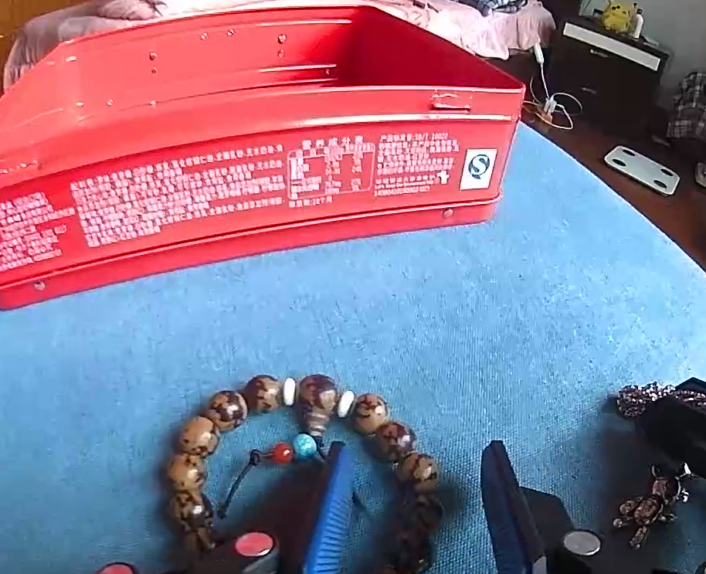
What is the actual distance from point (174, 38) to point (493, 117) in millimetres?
263

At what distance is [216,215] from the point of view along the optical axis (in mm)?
175

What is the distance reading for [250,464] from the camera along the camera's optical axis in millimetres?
122

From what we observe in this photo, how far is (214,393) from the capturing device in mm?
141

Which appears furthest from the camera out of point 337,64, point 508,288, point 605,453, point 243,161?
point 337,64

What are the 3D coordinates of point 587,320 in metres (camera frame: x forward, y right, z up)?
(0.174, 0.093, -0.012)

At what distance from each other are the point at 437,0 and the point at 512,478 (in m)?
1.711

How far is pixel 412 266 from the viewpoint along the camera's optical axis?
19.2cm

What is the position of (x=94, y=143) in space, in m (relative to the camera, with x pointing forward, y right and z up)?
(0.140, -0.089, 0.050)

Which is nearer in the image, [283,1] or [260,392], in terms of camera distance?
[260,392]

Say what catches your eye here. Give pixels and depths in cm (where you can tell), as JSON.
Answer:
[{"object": "bead bracelet", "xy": [317, 395]}, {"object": "red tin box", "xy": [232, 154], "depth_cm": 16.2}, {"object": "bench", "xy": [31, 394], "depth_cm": 13.6}]

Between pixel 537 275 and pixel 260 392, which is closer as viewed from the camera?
pixel 260 392

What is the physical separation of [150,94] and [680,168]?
2078 millimetres

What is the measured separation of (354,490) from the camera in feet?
0.388

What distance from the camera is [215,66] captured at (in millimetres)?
335

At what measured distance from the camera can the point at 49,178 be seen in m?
0.140

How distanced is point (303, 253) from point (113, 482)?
0.116 m

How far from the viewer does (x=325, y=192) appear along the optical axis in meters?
0.184
